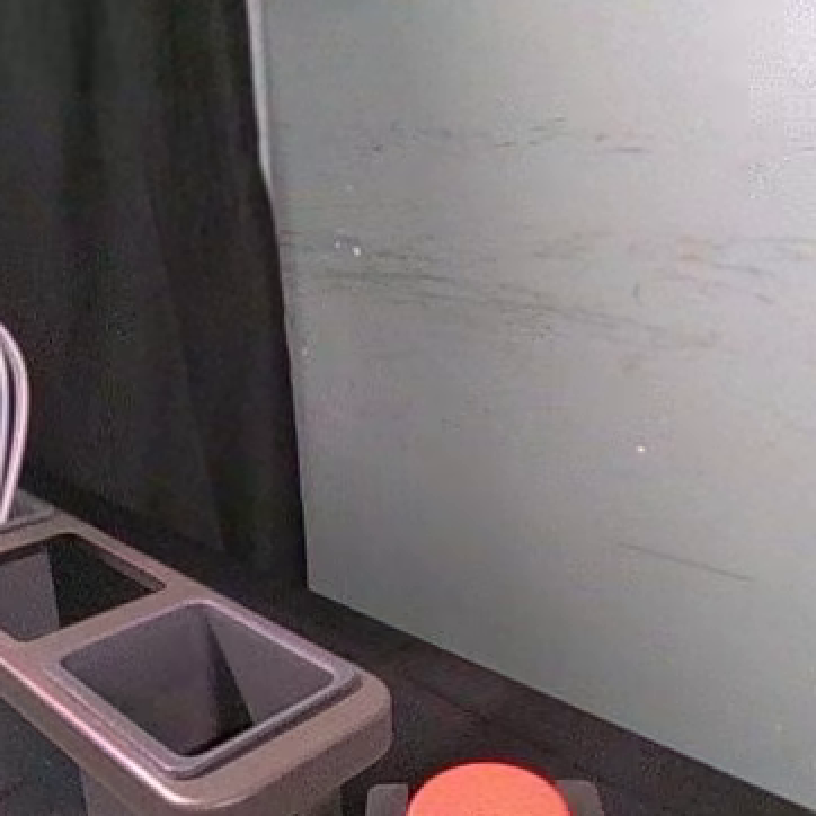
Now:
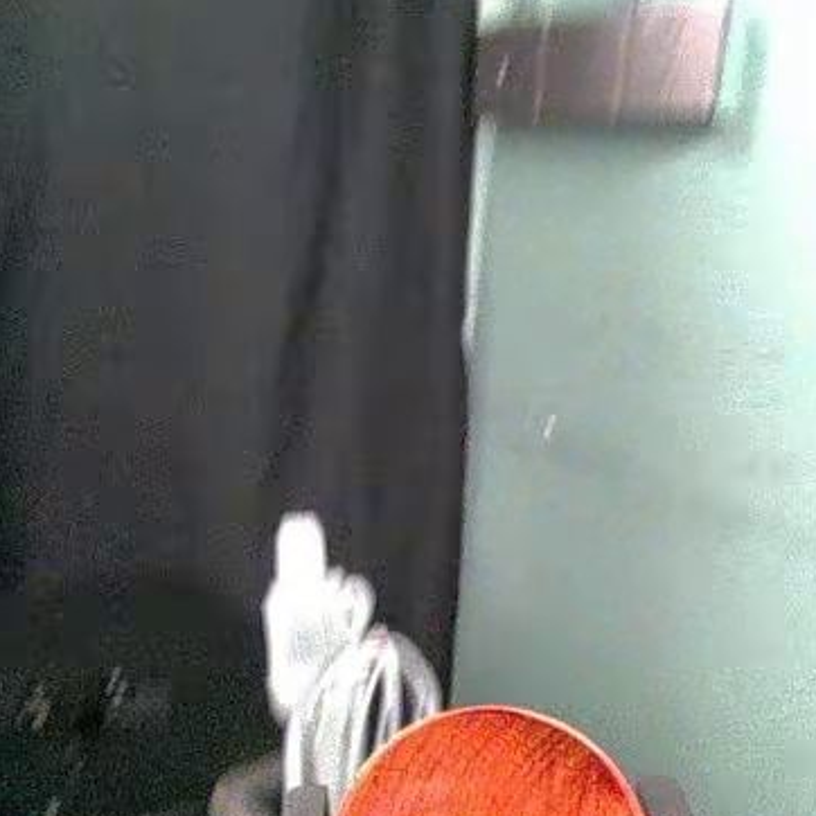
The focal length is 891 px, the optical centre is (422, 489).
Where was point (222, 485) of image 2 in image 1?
hidden
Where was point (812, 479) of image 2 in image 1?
[600, 256]
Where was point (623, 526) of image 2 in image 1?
[436, 345]
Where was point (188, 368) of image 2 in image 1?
out of view
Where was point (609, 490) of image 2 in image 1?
[419, 310]
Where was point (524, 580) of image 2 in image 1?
[355, 422]
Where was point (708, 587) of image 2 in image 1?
[521, 391]
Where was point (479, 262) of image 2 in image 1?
[266, 89]
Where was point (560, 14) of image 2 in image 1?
out of view
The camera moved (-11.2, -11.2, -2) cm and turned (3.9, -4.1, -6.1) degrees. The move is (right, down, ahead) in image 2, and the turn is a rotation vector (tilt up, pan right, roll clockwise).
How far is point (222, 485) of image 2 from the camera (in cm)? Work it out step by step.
In image 1: hidden, so can't triangulate
Depth ≈ 92.0 cm
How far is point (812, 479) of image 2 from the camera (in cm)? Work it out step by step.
In image 1: (600, 256)
Lens distortion: small
With the camera's turn undone = (600, 256) rotated by (-3.9, 4.1, 6.1) degrees = (685, 340)
Parallax in y = 340 − 479 = -139 px
Pixels from centre = 340 − 489 = -149 px
Depth = (focal length × move down − pixels from centre × move ahead) ÷ parallax = (891 × (-11.2) − (-149) × (-2)) ÷ (-139) = (-9979.2 − 298) ÷ (-139) = -10277.2 ÷ (-139) = 73.9 cm
